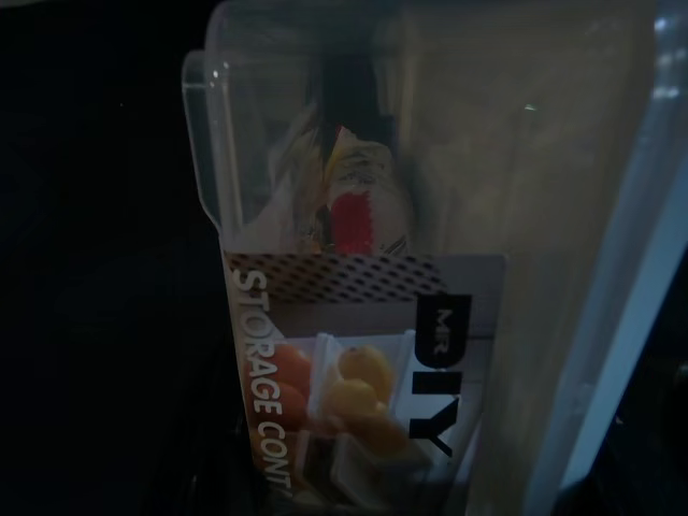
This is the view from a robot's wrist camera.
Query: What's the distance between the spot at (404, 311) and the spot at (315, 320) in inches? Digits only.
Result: 0.5
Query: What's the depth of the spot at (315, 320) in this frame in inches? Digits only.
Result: 2.5
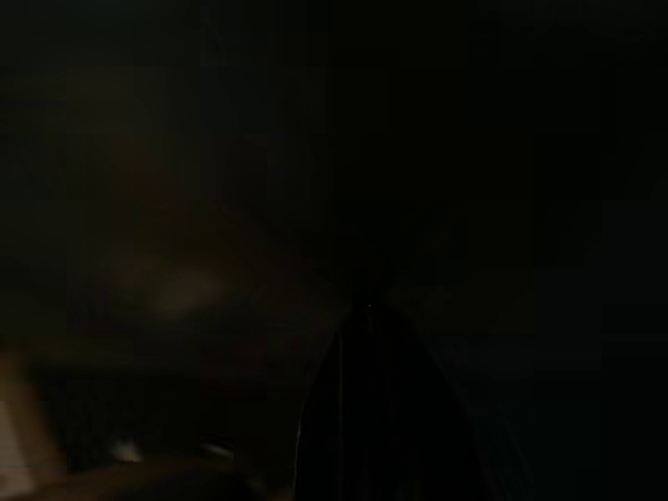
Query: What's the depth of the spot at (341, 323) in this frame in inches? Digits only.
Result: 3.7
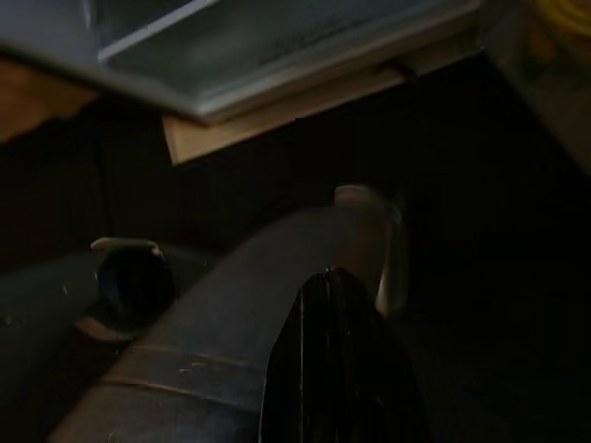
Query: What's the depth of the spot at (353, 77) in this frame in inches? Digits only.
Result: 22.5
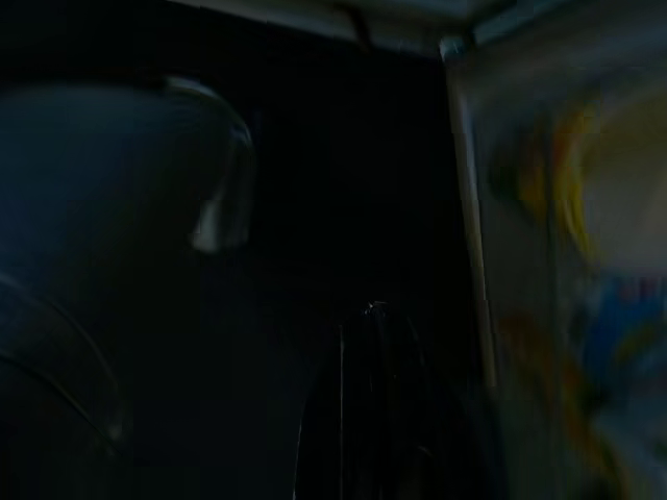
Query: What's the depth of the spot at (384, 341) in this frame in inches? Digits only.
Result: 3.4
